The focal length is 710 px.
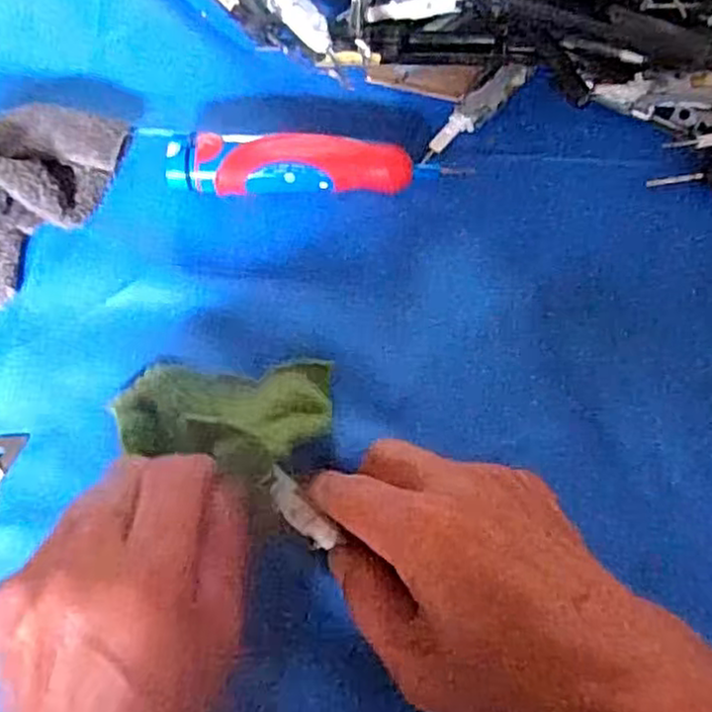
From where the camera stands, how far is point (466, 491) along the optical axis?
272 millimetres

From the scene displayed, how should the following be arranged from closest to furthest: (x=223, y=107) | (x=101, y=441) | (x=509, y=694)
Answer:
(x=509, y=694) < (x=101, y=441) < (x=223, y=107)

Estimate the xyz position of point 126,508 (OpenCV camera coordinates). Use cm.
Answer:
(-8.4, 5.5, 27.1)

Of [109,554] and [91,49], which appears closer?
[109,554]

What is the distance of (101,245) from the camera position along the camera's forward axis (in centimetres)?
38.4

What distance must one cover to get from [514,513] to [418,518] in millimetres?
38

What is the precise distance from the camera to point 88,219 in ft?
1.274

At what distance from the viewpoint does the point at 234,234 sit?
0.377m

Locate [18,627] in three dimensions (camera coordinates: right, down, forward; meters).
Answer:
(-0.115, 0.092, 0.260)

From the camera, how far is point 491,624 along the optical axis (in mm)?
248

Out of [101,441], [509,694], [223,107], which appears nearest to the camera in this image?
[509,694]

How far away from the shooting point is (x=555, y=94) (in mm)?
383

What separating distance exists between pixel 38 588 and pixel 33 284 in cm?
18.1

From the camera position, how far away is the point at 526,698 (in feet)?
0.804

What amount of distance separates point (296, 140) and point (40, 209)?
0.140m

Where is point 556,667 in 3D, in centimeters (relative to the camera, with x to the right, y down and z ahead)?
(6.7, 10.3, 24.2)

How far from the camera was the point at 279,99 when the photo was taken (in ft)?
1.340

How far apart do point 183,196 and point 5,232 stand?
9.2 cm

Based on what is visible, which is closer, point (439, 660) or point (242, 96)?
point (439, 660)

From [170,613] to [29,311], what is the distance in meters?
0.194

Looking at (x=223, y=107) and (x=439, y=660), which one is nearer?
(x=439, y=660)

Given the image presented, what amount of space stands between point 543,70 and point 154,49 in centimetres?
23.1

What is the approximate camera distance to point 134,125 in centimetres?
39.9
